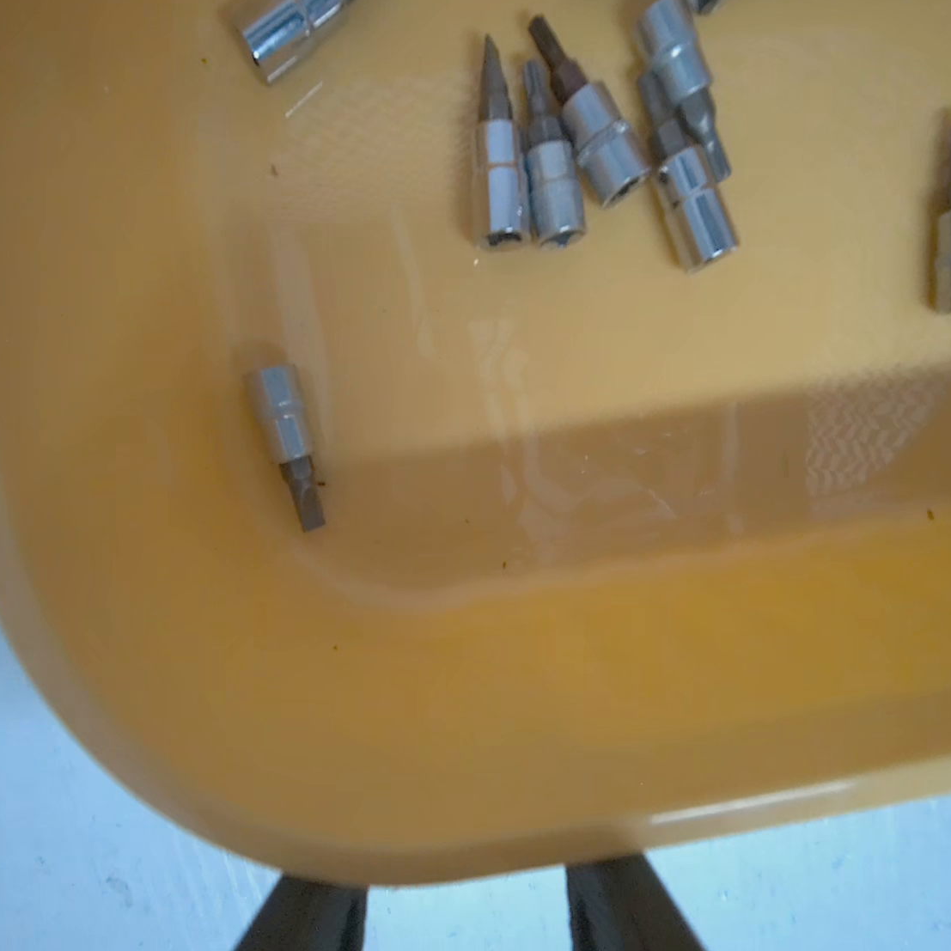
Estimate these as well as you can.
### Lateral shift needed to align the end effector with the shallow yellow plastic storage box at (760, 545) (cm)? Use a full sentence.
Lining my fingers up with the shallow yellow plastic storage box at (760, 545) takes a sideways move of 8 centimeters to the right.

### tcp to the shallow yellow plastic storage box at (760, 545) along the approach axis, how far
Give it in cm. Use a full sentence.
Ignoring sideways offset, the shallow yellow plastic storage box at (760, 545) is ahead of the fingertips along the tool axis by 5 centimeters.

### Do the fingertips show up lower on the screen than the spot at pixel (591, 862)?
No.

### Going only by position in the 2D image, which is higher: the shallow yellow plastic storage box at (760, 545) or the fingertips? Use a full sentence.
The shallow yellow plastic storage box at (760, 545) is higher in the 2D image.

